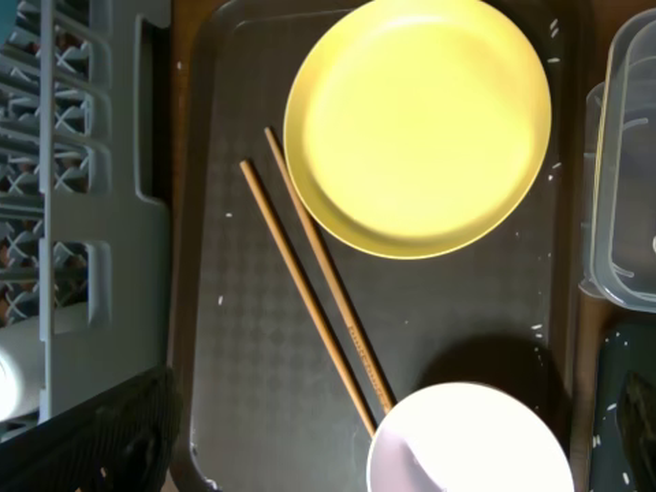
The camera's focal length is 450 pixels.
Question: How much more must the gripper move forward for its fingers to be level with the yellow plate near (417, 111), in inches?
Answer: Approx. 10.1 in.

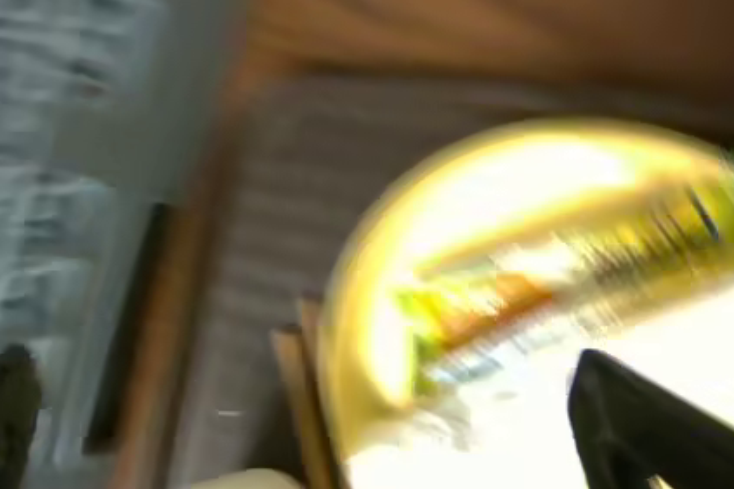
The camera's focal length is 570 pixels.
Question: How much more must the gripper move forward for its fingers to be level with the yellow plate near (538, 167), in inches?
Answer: Approx. 5.2 in.

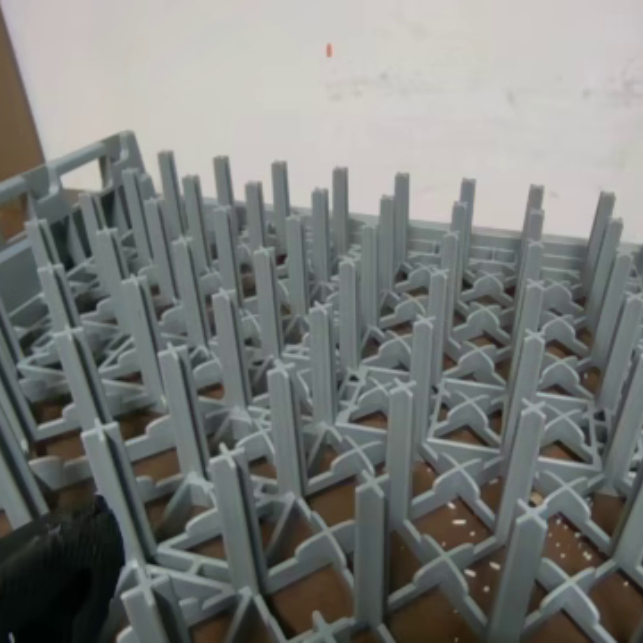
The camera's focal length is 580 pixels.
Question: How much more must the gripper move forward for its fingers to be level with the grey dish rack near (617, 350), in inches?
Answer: Approx. 8.6 in.

